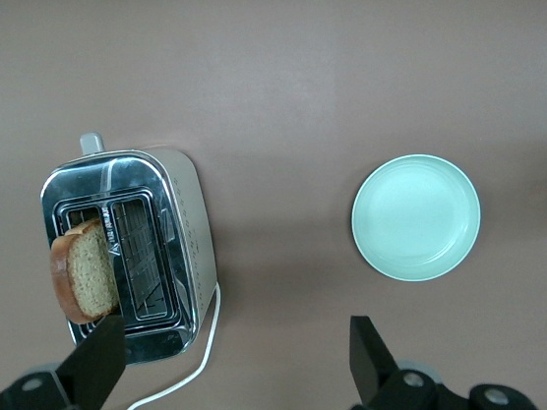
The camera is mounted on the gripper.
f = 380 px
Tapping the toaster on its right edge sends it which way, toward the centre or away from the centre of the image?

away from the centre

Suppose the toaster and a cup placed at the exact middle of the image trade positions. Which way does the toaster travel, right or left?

right

